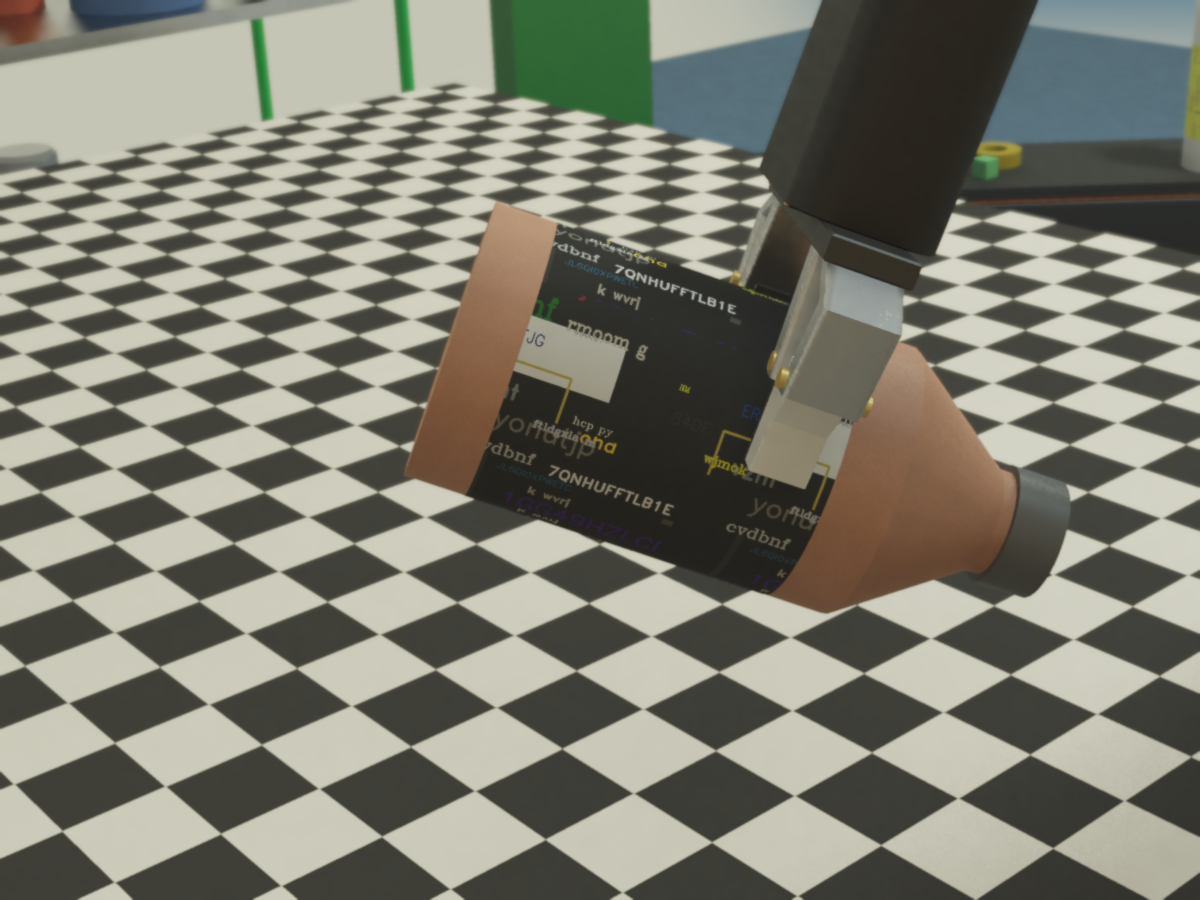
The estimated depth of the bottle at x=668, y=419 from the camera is 402mm.
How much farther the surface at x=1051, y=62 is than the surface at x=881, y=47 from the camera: 5250mm.
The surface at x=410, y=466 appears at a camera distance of 417mm.
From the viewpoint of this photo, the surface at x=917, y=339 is 819mm away.
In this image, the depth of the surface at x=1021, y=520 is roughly 431mm.
